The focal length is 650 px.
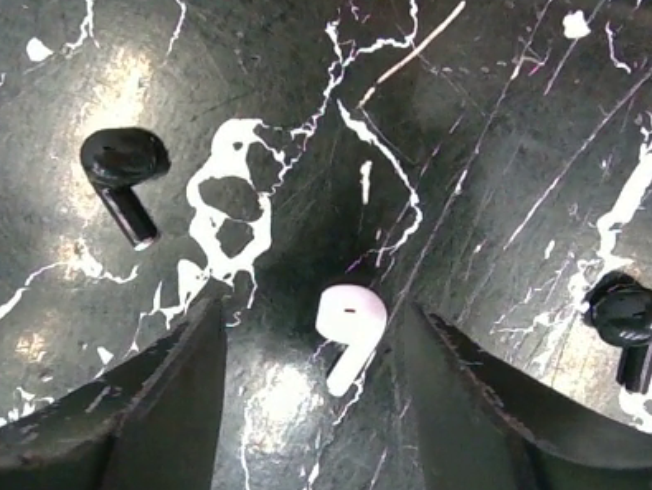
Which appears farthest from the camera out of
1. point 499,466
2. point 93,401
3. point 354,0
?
point 354,0

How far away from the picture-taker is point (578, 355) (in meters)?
0.18

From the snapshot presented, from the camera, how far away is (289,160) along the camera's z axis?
0.17 meters

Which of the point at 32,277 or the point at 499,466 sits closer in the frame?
the point at 499,466

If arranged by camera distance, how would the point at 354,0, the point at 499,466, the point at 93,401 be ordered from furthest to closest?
1. the point at 354,0
2. the point at 93,401
3. the point at 499,466

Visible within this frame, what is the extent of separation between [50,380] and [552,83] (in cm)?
15.8

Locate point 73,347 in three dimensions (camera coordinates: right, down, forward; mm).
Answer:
(-71, 29, 180)

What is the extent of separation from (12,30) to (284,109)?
2.87 inches

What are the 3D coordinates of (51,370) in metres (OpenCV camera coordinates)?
(-0.078, 0.035, 0.182)

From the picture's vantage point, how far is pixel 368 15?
0.527ft

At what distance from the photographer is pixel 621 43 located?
161 millimetres

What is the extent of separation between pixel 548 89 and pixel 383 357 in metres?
0.08

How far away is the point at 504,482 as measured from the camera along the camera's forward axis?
6.7cm

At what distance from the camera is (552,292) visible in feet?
0.57

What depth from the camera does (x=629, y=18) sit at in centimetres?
16.0

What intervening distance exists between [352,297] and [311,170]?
35mm

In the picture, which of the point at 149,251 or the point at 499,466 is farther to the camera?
the point at 149,251

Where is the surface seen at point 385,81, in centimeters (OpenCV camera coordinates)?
(1.5, -4.2, 16.4)

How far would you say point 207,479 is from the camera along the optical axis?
0.13m

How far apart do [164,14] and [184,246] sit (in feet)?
0.20

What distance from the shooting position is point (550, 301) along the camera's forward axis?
17.5 cm

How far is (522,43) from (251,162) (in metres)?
0.07

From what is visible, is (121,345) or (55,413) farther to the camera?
(121,345)
